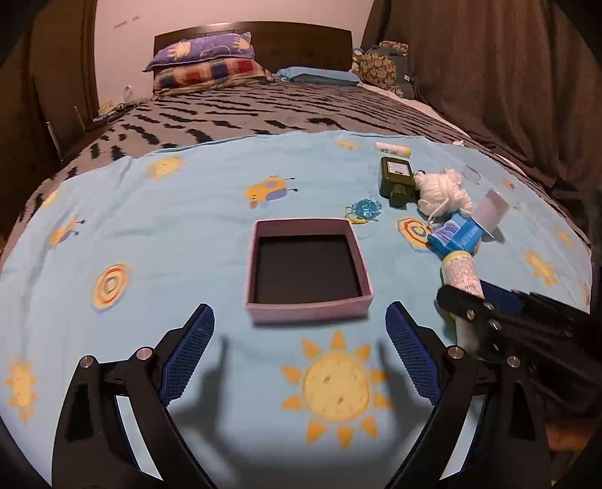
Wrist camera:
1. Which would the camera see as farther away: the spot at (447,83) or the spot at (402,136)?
The spot at (447,83)
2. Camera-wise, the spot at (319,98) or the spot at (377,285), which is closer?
The spot at (377,285)
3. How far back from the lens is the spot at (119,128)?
Around 54.2 cm
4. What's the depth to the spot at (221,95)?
Around 82.4 cm
